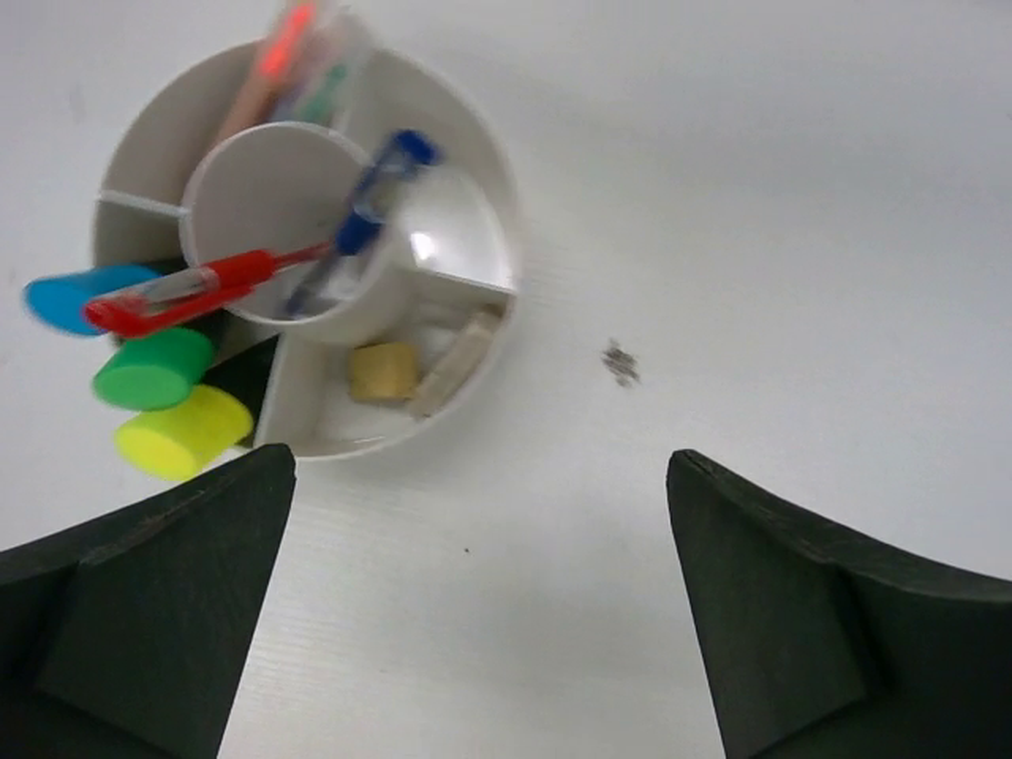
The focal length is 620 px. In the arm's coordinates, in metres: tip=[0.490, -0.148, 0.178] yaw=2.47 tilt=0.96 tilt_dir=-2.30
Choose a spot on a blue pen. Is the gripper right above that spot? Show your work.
Blue pen: pixel (367, 212)
Spot straight below the gripper: (464, 447)
Offset right in the image ≈ -0.032 m
Offset up in the image ≈ 0.072 m
Image right, in the arm's axes = (cos(yaw), sin(yaw)) = (cos(2.47), sin(2.47)) = (-0.783, 0.622)
Image up, in the arm's axes = (-sin(yaw), cos(yaw)) = (-0.622, -0.783)
Move = offset right × image right + offset up × image up = -0.032 × (-0.783, 0.622) + 0.072 × (-0.622, -0.783) = (-0.020, -0.076) m
Target = tip + move = (0.490, -0.148) + (-0.020, -0.076) = (0.470, -0.224) m
Distance to move = √((-0.020)² + (-0.076)²) = 0.079 m
Lined up (within 0.02 m)? 0.079 ≥ 0.02, so no
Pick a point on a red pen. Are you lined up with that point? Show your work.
Red pen: pixel (206, 285)
Spot straight below the gripper: (464, 447)
Offset right in the image ≈ -0.073 m
Offset up in the image ≈ 0.045 m
Image right, in the arm's axes = (cos(yaw), sin(yaw)) = (cos(2.47), sin(2.47)) = (-0.783, 0.622)
Image up, in the arm's axes = (-sin(yaw), cos(yaw)) = (-0.622, -0.783)
Move = offset right × image right + offset up × image up = -0.073 × (-0.783, 0.622) + 0.045 × (-0.622, -0.783) = (0.029, -0.081) m
Target = tip + move = (0.490, -0.148) + (0.029, -0.081) = (0.519, -0.229) m
Distance to move = √(0.029² + (-0.081)²) = 0.086 m
Lined up (within 0.02 m)? 0.086 ≥ 0.02, so no
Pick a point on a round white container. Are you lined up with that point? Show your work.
Round white container: pixel (475, 174)
Spot straight below the gripper: (464, 447)
Offset right in the image ≈ 0.001 m
Offset up in the image ≈ 0.104 m
Image right, in the arm's axes = (cos(yaw), sin(yaw)) = (cos(2.47), sin(2.47)) = (-0.783, 0.622)
Image up, in the arm's axes = (-sin(yaw), cos(yaw)) = (-0.622, -0.783)
Move = offset right × image right + offset up × image up = 0.001 × (-0.783, 0.622) + 0.104 × (-0.622, -0.783) = (-0.065, -0.081) m
Target = tip + move = (0.490, -0.148) + (-0.065, -0.081) = (0.425, -0.229) m
Distance to move = √((-0.065)² + (-0.081)²) = 0.104 m
Lined up (within 0.02 m)? 0.104 ≥ 0.02, so no
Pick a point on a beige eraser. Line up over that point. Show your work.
Beige eraser: pixel (385, 372)
Spot straight below the gripper: (464, 447)
Offset right in the image ≈ -0.033 m
Offset up in the image ≈ 0.030 m
Image right, in the arm's axes = (cos(yaw), sin(yaw)) = (cos(2.47), sin(2.47)) = (-0.783, 0.622)
Image up, in the arm's axes = (-sin(yaw), cos(yaw)) = (-0.622, -0.783)
Move = offset right × image right + offset up × image up = -0.033 × (-0.783, 0.622) + 0.030 × (-0.622, -0.783) = (0.007, -0.044) m
Target = tip + move = (0.490, -0.148) + (0.007, -0.044) = (0.497, -0.192) m
Distance to move = √(0.007² + (-0.044)²) = 0.045 m
Lined up before the move (within 0.02 m)? 0.045 ≥ 0.02, so no
